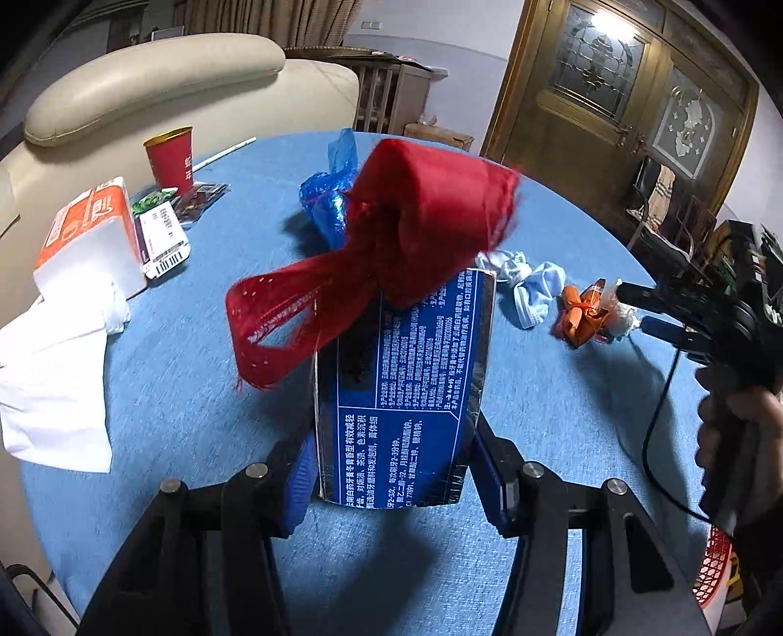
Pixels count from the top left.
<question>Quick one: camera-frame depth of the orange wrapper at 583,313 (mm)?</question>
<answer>I'd estimate 215 millimeters.</answer>
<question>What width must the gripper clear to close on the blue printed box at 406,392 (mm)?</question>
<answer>It's about 55 millimeters across.</answer>
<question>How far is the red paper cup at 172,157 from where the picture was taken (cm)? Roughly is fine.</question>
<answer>Approximately 25 centimeters.</answer>
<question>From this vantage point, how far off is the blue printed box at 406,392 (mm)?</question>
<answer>About 95 millimeters from the camera.</answer>
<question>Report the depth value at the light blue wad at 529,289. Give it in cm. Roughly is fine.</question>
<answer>It's about 22 centimeters away.</answer>
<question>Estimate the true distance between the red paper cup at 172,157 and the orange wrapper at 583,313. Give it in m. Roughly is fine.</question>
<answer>Somewhere around 0.48 meters.</answer>
